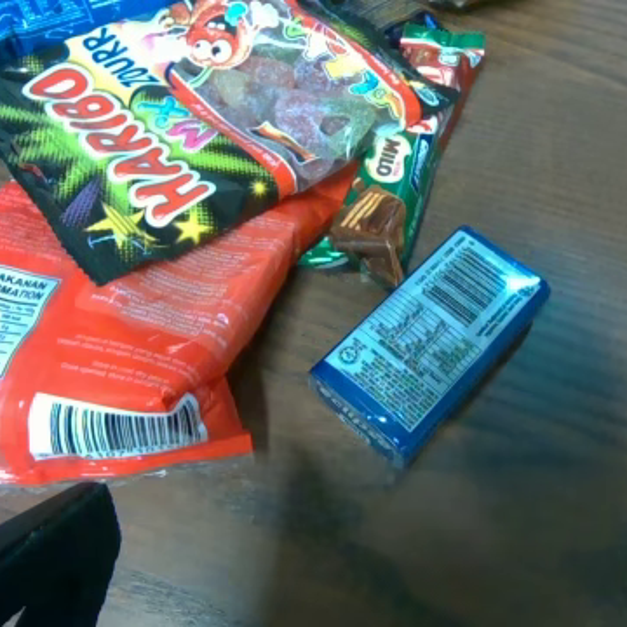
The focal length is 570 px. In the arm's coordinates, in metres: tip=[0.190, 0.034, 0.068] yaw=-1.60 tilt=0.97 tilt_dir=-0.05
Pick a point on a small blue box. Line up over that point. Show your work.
Small blue box: pixel (396, 377)
Where the gripper would land: (359, 563)
Gap right in the image ≈ 0.010 m
Gap up in the image ≈ 0.049 m
Image right, in the arm's axes = (cos(yaw), sin(yaw)) = (cos(-1.60), sin(-1.60)) = (-0.029, -1.000)
Image up, in the arm's axes = (-sin(yaw), cos(yaw)) = (1.000, -0.029)
Move = gap right · image right + gap up · image up = 0.010 · (-0.029, -1.000) + 0.049 · (1.000, -0.029) = (0.049, -0.011) m
New position = tip + move = (0.190, 0.034) + (0.049, -0.011) = (0.239, 0.023) m
Length of the move = √(0.049² + (-0.011)²) = 0.050 m
Lined up before the move (within 0.02 m)? 0.050 ≥ 0.02, so no
